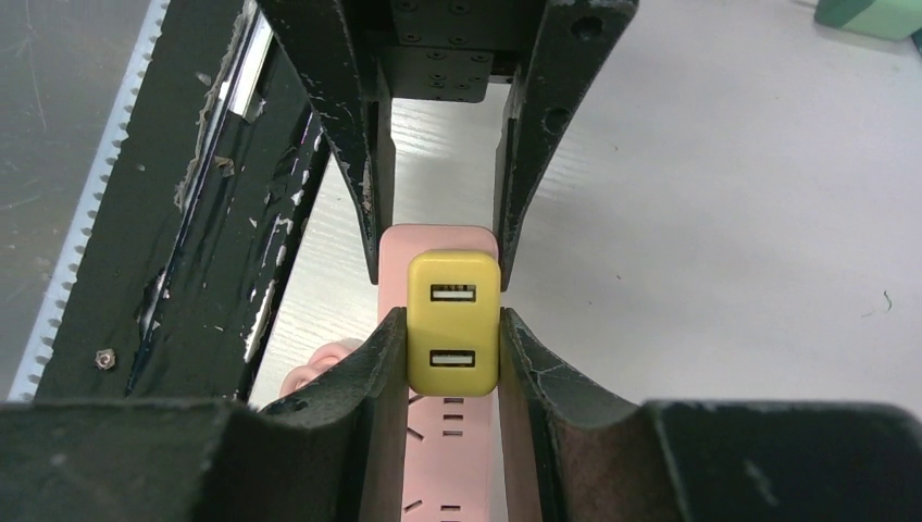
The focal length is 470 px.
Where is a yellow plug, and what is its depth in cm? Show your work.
Location: (452, 293)
Edge pixels: (453, 251), (453, 396)
Apparent size = 396 − 251 = 145 px
True size ≈ 4.0 cm
Distance = focal length × true size ÷ apparent size = 470 × 4.0 ÷ 145 = 13.0 cm
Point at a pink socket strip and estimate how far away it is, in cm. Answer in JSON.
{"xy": [449, 443], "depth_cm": 15.6}
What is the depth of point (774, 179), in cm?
24.8
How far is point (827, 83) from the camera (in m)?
0.25
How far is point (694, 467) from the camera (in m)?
0.03
